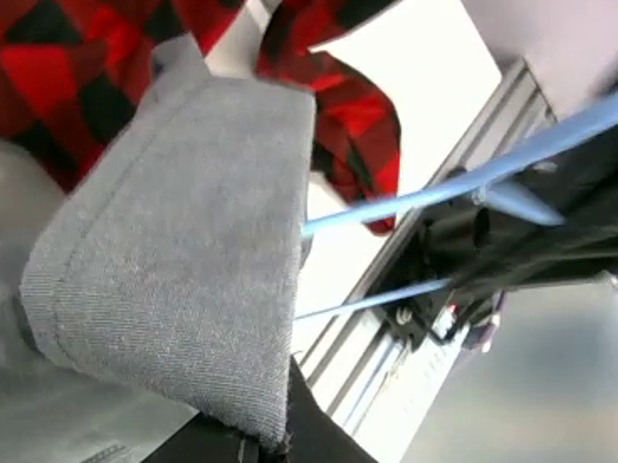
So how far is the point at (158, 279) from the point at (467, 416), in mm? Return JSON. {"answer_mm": 553}
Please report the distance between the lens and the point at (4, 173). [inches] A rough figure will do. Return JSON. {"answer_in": 15}
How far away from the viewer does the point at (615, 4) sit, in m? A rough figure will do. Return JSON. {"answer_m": 0.72}
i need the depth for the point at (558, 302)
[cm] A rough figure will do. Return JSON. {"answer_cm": 76}
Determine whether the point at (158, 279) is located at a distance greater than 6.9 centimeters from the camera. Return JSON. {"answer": true}
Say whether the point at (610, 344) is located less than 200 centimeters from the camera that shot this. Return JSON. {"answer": true}
